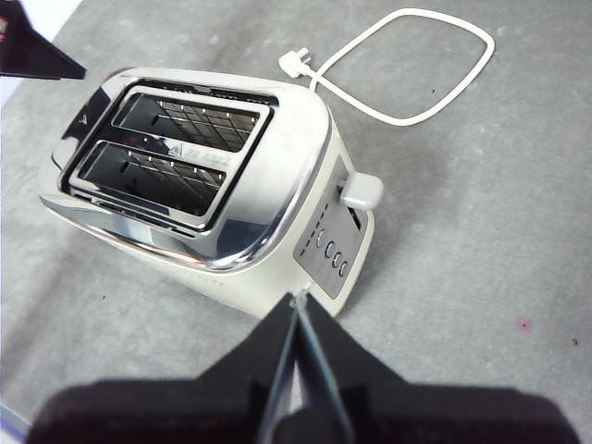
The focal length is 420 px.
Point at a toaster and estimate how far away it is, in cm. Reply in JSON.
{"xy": [220, 178], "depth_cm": 30.5}
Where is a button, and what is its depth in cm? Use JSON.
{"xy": [329, 249], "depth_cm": 32.3}
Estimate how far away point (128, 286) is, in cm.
51.1
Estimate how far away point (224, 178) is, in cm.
30.3
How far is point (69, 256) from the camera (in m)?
0.567
